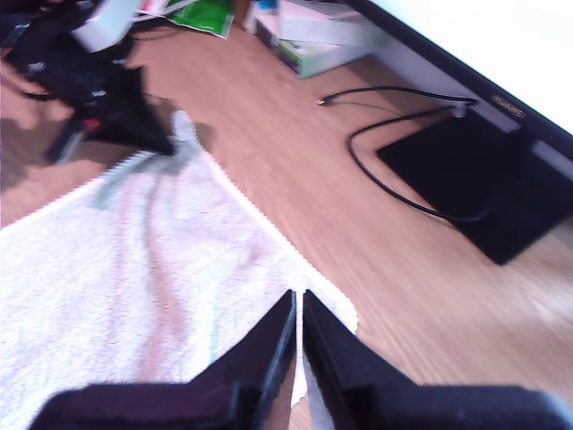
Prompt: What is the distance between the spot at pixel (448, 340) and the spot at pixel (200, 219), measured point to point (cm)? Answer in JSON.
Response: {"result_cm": 24.0}

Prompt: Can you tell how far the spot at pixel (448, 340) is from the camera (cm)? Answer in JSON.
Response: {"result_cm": 33.3}

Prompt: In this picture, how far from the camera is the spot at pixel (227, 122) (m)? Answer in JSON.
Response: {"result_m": 0.474}

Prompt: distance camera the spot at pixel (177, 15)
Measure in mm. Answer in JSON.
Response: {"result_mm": 586}

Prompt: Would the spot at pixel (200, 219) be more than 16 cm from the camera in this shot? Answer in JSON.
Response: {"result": true}

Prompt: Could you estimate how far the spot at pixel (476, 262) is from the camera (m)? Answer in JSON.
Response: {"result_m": 0.388}

